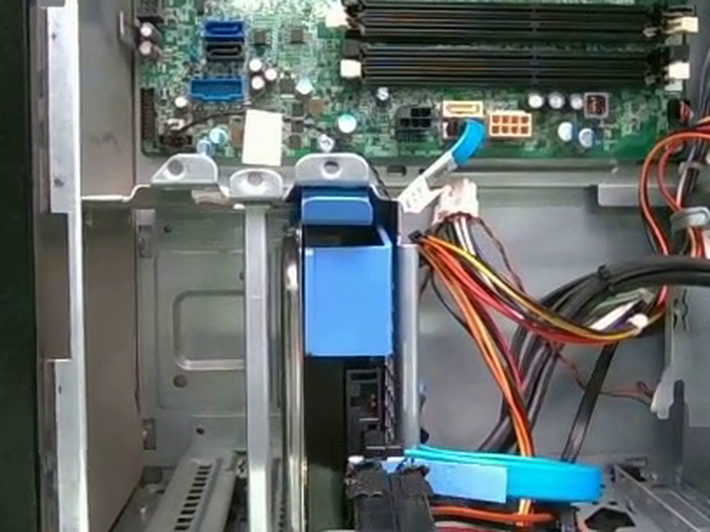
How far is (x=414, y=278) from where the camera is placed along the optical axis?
0.589ft

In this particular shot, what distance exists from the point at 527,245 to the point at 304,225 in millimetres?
186

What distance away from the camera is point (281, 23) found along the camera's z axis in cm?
30.0

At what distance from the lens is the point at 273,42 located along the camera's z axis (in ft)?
0.98

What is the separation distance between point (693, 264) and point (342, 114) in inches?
6.07

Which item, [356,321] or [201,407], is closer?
[356,321]

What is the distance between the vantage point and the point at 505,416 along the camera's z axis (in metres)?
0.27

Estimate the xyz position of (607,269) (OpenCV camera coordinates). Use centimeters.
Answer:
(10.0, 0.1, 27.5)

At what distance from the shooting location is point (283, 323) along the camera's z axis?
0.562 feet

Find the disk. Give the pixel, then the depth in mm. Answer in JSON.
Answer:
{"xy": [348, 316], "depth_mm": 167}

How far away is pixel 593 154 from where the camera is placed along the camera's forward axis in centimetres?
31.5

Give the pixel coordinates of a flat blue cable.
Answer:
[505,475]

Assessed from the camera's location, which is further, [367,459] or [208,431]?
[208,431]

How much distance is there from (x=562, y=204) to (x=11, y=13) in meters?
0.25

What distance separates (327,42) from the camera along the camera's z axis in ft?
0.99

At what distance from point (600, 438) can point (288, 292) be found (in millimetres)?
228

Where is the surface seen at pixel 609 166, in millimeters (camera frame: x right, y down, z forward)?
(120, -47, 324)

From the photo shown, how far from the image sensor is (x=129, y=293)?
0.30m

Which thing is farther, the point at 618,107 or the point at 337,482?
the point at 618,107
